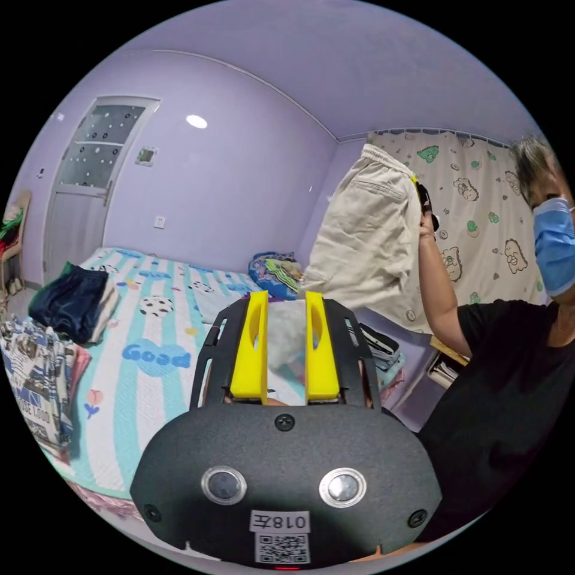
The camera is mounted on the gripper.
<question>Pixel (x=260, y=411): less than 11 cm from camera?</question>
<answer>yes</answer>
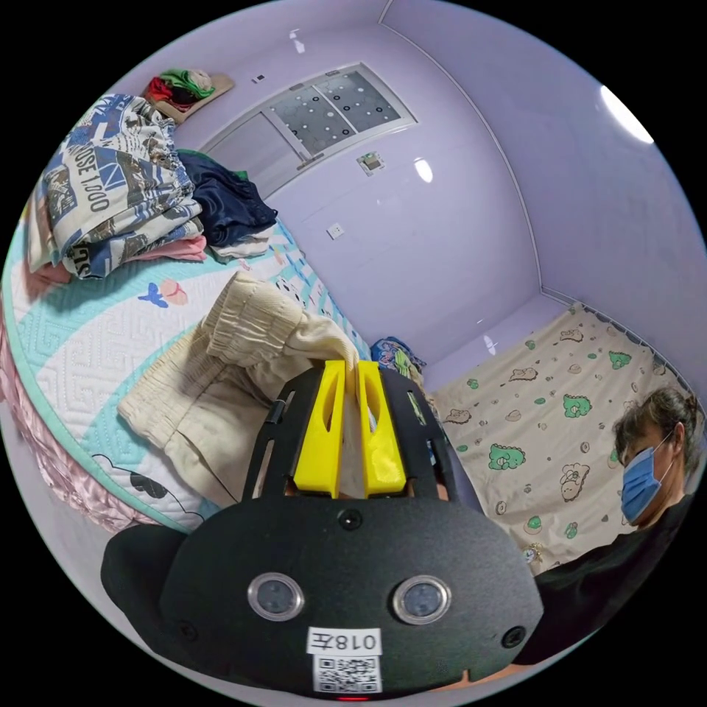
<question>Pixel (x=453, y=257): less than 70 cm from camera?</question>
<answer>no</answer>
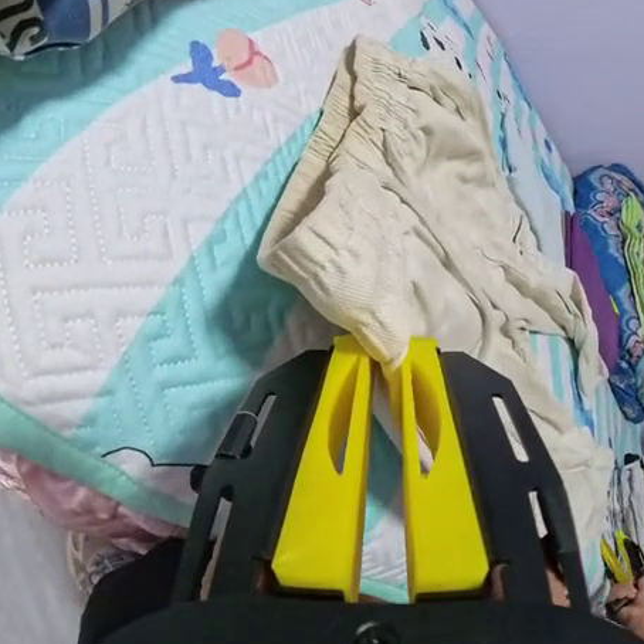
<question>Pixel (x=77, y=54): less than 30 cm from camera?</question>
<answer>yes</answer>
